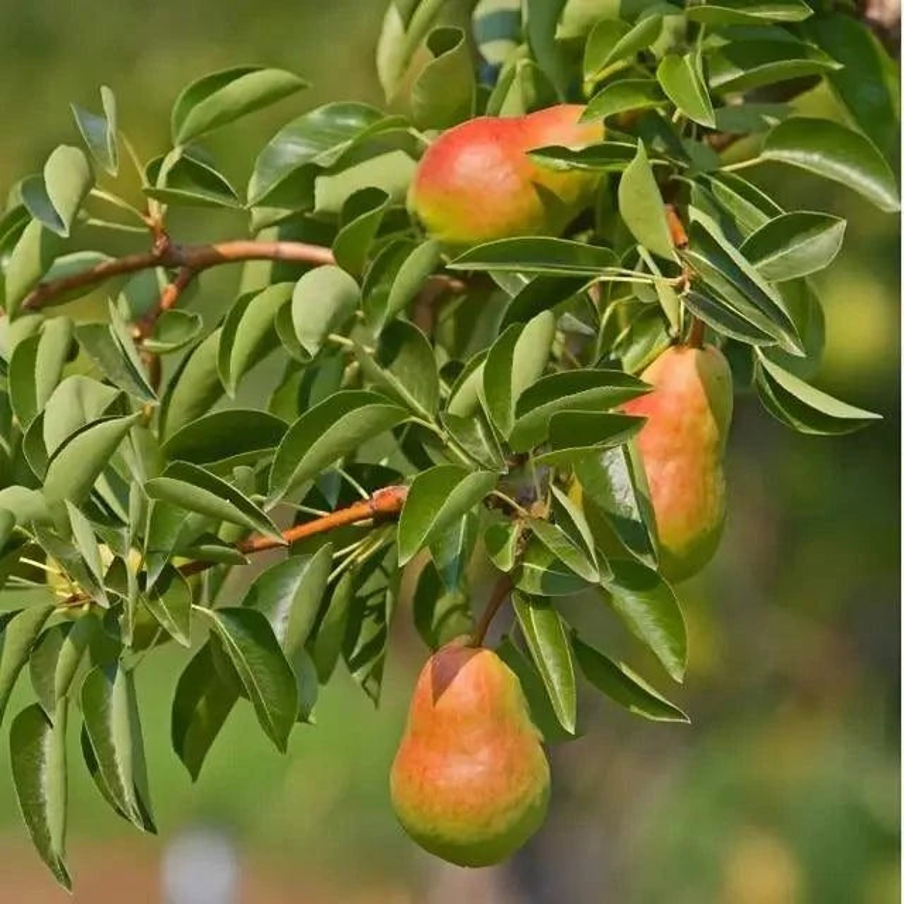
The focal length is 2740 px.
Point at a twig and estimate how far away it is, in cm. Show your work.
Location: (301, 531)
Opposite edges: (61, 605), (406, 497)
Span in the image = √((406 − 61)² + (605 − 497)²) = 362 px
True span ≈ 14.4 cm
Distance from the camera = focal length × true span / span in the image = 2740 × 14.4 / 362 = 109.0 cm
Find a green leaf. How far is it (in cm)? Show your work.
Location: (43, 783)
Opposite edges: (33, 704), (64, 887)
Span in the image = √((64 − 33)² + (887 − 704)²) = 186 px
True span ≈ 7.3 cm
Distance from the camera = focal length × true span / span in the image = 2740 × 7.3 / 186 = 107.5 cm
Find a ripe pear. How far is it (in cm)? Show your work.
Location: (687, 454)
Opposite edges: (684, 578), (687, 346)
Span in the image = √((687 − 684)² + (578 − 346)²) = 232 px
True span ≈ 9.3 cm
Distance from the camera = focal length × true span / span in the image = 2740 × 9.3 / 232 = 109.8 cm
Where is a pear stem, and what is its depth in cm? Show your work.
Location: (492, 609)
Opposite edges: (473, 646), (507, 575)
Span in the image = √((507 − 473)² + (646 − 575)²) = 79 px
True span ≈ 3.2 cm
Distance from the camera = focal length × true span / span in the image = 2740 × 3.2 / 79 = 111.0 cm
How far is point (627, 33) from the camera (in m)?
1.173
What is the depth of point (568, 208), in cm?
116.8
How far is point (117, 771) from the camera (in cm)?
105.5
